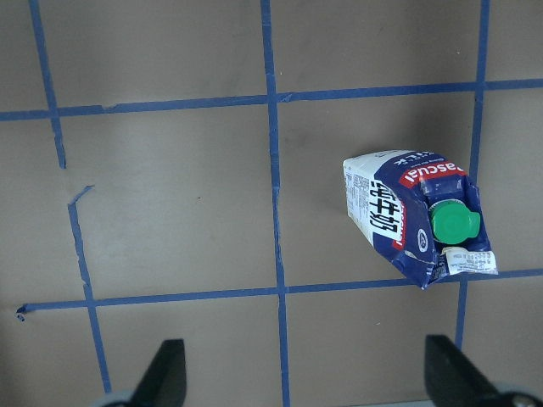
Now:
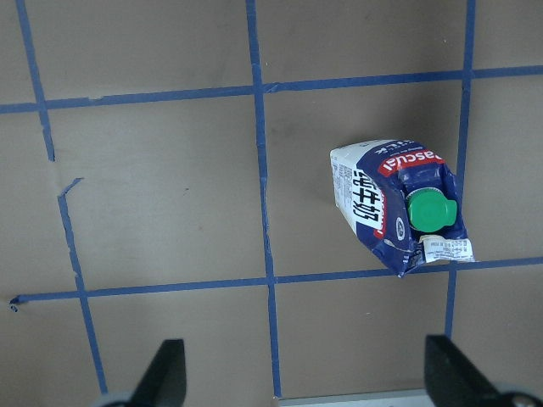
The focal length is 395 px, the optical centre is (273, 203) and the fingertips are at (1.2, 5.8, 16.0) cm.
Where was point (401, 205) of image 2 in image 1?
[424, 217]
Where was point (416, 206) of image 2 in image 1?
[439, 218]
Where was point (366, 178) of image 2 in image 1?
[385, 189]
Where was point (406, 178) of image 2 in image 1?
[428, 190]
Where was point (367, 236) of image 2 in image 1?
[386, 247]
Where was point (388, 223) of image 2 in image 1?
[408, 234]
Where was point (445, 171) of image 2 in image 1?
[467, 183]
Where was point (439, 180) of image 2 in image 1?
[461, 192]
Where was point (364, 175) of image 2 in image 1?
[382, 186]
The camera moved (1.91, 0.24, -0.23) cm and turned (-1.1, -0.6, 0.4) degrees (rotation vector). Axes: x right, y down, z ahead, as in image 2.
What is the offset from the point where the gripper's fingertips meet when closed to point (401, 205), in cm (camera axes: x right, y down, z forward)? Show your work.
In image 1: (424, 217)
Lens distortion: small
With the camera's turn undone = (424, 217) rotated by (1.1, 0.6, -0.4) degrees = (429, 208)
Disparity in x = 429 - 401 = 28 px
Pixels from centre = 429 - 273 = 156 px
Depth = (focal length * move right - pixels from centre * move ahead) / disparity = (395 * 1.91 - 156 * (-0.23)) / 28 = (754.45 - (-35.88)) / 28 = 790.33 / 28 = 28.2 cm
Right of the camera = (x - centre x) * depth / focal length = (401 - 273) * 28.2 / 395 = 9.1 cm
Down from the camera = (y - centre y) * depth / focal length = (205 - 203) * 28.2 / 395 = 0.1 cm
Offset = (right, down, depth) - fingertips = (9.1, 0.1, 28.2) - (1.2, 5.8, 16.0) = (7.9, -5.7, 12.2) cm
If I closed now, would that point be between the fingertips? no
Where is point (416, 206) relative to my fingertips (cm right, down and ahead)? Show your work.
In image 1: (439, 218)
Lens distortion: small
With the camera's turn undone = (439, 218) rotated by (1.1, 0.6, -0.4) degrees = (444, 209)
Disparity in x = 444 - 416 = 28 px
Pixels from centre = 444 - 273 = 171 px
Depth = (focal length * move right - pixels from centre * move ahead) / disparity = (395 * 1.91 - 171 * (-0.23)) / 28 = (754.45 - (-39.33)) / 28 = 793.78 / 28 = 28.3 cm
Right of the camera = (x - centre x) * depth / focal length = (416 - 273) * 28.3 / 395 = 10.2 cm
Down from the camera = (y - centre y) * depth / focal length = (206 - 203) * 28.3 / 395 = 0.2 cm
Offset = (right, down, depth) - fingertips = (10.2, 0.2, 28.3) - (1.2, 5.8, 16.0) = (9.0, -5.6, 12.3) cm
If I closed now, would that point be between the fingertips? no
